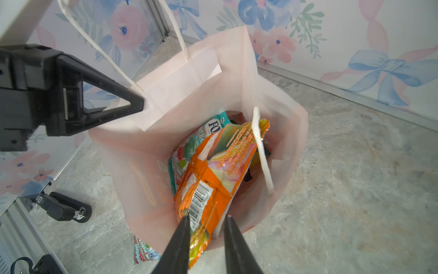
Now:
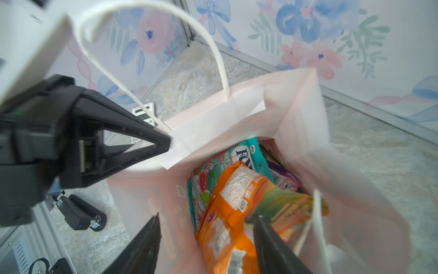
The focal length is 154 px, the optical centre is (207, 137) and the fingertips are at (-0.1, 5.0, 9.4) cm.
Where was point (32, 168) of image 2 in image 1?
[25, 95]
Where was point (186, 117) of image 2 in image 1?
[155, 78]
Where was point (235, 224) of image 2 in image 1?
[202, 168]
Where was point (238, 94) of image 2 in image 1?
[196, 56]
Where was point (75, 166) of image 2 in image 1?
[60, 112]
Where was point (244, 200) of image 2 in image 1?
[210, 149]
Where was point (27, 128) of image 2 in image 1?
[22, 60]
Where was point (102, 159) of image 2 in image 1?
[83, 115]
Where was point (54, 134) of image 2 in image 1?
[43, 67]
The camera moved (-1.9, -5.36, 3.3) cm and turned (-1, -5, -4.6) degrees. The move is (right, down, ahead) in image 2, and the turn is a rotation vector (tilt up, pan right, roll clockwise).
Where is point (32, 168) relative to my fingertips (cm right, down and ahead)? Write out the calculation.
In image 1: (25, 95)
Lens distortion: small
With the camera's turn undone = (25, 95) rotated by (1, 5, 4.6) degrees = (57, 83)
Parallax in y = 83 − 168 = -85 px
Pixels from centre = 83 − 137 = -54 px
Depth = (focal length × move down − pixels from centre × move ahead) / parallax = (154 × (-5.36) − (-54) × 3.3) / (-85) = (-825.44 − (-178.2)) / (-85) = -647.24 / (-85) = 7.6 cm
Right of the camera = (x − centre x) × depth / focal length = (32 − 207) × 7.6 / 154 = -8.6 cm
Down from the camera = (y − centre y) × depth / focal length = (168 − 137) × 7.6 / 154 = 1.5 cm
From the fingertips = (right, down, depth) − fingertips = (-8.6, 1.5, 7.6) − (-0.1, 5.0, 9.4) = (-8.5, -3.5, -1.8) cm
Between the fingers? no
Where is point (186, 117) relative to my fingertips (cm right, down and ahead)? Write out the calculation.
In image 1: (155, 78)
Lens distortion: small
With the camera's turn undone = (155, 78) rotated by (1, 5, 4.6) degrees = (174, 73)
Parallax in y = 73 − 117 = -44 px
Pixels from centre = 73 − 137 = -64 px
Depth = (focal length × move down − pixels from centre × move ahead) / parallax = (154 × (-5.36) − (-64) × 3.3) / (-44) = (-825.44 − (-211.2)) / (-44) = -614.24 / (-44) = 14.0 cm
Right of the camera = (x − centre x) × depth / focal length = (186 − 207) × 14.0 / 154 = -1.9 cm
Down from the camera = (y − centre y) × depth / focal length = (117 − 137) × 14.0 / 154 = -1.8 cm
From the fingertips = (right, down, depth) − fingertips = (-1.9, -1.8, 14.0) − (-0.1, 5.0, 9.4) = (-1.8, -6.8, 4.6) cm
Between the fingers? no
